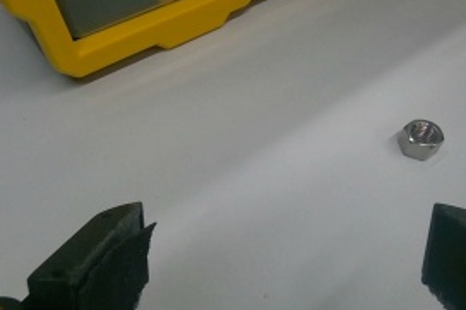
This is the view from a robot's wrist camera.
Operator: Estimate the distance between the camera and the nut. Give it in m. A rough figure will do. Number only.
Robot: 0.22
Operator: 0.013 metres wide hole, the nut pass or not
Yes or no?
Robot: no
